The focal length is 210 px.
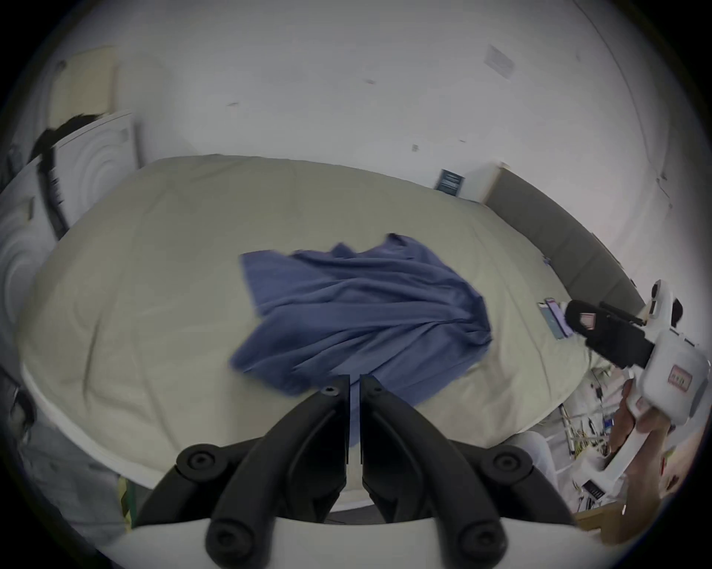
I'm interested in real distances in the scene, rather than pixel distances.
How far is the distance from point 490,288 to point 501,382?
276mm

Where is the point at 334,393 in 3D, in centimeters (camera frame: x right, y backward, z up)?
(-1.0, -8.7, -4.9)

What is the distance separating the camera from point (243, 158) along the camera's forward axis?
75.9 centimetres

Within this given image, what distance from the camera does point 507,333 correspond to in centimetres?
39.8

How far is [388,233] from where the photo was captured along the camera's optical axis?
1.685 feet

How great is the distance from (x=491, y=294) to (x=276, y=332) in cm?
50.7

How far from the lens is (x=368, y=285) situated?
0.324m

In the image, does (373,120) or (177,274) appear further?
(373,120)

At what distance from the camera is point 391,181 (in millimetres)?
917

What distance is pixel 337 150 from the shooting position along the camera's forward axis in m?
0.954

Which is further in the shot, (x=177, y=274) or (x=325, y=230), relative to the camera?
(x=325, y=230)

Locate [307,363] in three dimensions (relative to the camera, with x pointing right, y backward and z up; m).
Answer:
(-0.061, -0.247, -0.098)

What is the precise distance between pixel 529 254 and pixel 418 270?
80.2 centimetres

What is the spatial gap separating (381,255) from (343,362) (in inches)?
9.87

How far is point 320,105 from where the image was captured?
765 mm

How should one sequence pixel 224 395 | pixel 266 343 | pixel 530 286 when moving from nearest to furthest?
pixel 224 395, pixel 266 343, pixel 530 286

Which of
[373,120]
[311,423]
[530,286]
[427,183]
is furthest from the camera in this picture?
[427,183]

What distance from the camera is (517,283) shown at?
0.562m

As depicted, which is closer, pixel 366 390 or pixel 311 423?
pixel 311 423

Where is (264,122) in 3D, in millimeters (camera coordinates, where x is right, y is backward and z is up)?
(-454, -770, 804)

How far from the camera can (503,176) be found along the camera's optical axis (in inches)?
39.10

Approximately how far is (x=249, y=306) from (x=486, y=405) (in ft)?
1.342

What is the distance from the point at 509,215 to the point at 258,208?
1.256m
